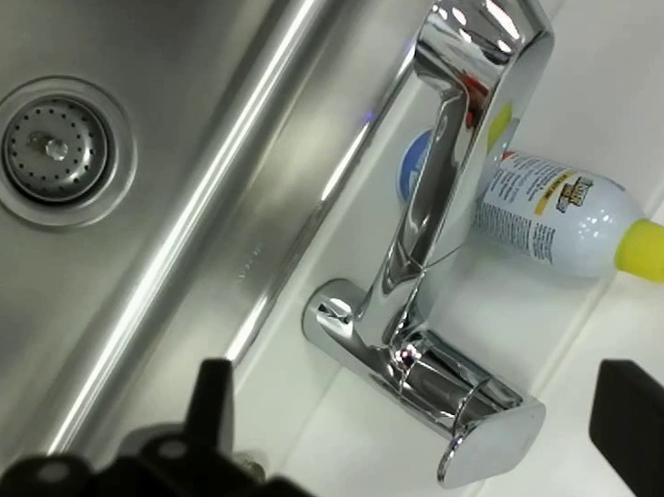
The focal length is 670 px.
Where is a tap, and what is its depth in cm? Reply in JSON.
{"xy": [485, 35], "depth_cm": 30.1}
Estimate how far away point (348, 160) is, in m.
0.53
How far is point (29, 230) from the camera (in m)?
0.54
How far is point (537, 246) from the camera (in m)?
0.44
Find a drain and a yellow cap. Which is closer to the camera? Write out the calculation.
Drain: pixel (59, 145), depth ≈ 52.2 cm
Yellow cap: pixel (655, 247), depth ≈ 39.7 cm
Comparison: 39.7 < 52.2
Answer: yellow cap
